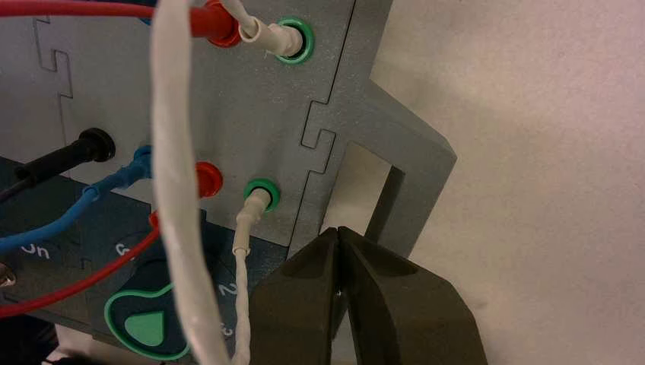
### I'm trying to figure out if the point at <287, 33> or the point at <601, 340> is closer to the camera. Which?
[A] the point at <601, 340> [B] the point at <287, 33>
B

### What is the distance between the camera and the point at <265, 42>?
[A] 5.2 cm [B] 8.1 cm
B

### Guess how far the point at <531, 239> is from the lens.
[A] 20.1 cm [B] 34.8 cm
A

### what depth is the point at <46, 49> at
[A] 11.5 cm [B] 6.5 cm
A

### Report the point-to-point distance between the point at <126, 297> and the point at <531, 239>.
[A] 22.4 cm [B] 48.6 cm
A

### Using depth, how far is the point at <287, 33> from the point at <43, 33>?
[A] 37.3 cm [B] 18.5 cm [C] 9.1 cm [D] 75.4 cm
C

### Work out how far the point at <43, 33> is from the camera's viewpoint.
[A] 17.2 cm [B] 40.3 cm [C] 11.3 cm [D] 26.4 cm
C

